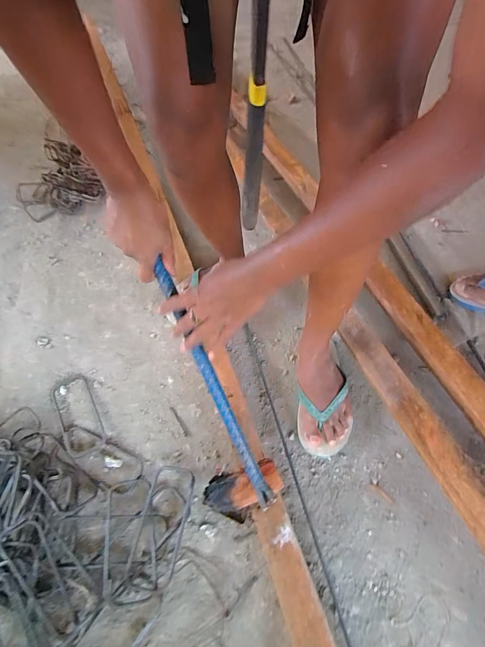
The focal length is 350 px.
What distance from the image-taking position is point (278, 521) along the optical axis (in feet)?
1.91

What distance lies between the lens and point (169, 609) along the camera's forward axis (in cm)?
55.7

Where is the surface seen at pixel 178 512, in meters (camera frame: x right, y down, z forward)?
(-0.120, 0.361, 0.636)

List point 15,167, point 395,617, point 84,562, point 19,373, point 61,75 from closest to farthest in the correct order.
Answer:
point 61,75 < point 395,617 < point 84,562 < point 19,373 < point 15,167

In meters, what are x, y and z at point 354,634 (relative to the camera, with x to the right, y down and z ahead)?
(0.176, 0.491, 0.520)

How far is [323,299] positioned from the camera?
1.991 ft

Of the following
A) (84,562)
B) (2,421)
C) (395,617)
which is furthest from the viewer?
(2,421)

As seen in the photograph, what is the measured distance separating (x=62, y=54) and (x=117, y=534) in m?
0.70

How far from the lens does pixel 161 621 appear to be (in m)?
0.55

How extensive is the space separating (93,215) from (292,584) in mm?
1198

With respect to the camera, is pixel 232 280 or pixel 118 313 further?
pixel 118 313

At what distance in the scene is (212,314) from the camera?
1.661ft

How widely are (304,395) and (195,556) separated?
1.178 ft

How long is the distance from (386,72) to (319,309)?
344mm

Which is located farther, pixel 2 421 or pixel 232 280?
pixel 2 421

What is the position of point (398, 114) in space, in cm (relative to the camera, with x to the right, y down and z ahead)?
(16.2, -21.4, 38.5)

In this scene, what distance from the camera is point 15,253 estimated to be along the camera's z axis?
1131 millimetres

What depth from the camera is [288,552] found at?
55.0cm

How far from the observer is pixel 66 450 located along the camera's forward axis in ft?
2.38

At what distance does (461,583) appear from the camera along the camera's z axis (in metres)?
0.55

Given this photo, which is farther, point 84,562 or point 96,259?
point 96,259

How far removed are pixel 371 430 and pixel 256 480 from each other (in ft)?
0.92

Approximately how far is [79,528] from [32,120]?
5.377ft
